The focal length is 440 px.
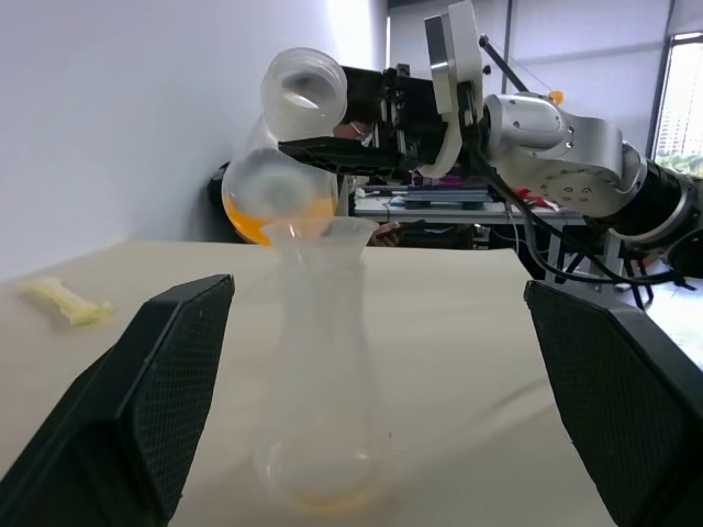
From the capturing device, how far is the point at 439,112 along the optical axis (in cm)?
26.4

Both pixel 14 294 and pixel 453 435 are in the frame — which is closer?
pixel 453 435

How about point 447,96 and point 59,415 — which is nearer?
point 59,415

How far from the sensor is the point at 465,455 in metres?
0.264

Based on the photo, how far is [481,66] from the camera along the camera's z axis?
232mm

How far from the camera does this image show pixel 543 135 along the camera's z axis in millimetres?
295

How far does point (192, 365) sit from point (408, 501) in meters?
0.199

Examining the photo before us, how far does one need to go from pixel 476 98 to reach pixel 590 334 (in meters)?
0.210

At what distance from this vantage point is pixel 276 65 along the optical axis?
258mm

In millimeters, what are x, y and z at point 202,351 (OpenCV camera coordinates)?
(-27, 17, 78)

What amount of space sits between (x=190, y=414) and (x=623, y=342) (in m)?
0.073

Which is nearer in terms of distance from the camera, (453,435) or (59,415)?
(59,415)

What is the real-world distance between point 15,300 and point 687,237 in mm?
737

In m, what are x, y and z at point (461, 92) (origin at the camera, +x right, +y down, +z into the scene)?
(0.064, -0.098, 0.246)

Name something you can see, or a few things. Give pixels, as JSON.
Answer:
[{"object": "bottle", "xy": [317, 372]}]

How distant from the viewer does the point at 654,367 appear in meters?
0.061

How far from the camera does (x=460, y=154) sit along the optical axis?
0.927 ft

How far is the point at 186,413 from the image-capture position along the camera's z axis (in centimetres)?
7.1
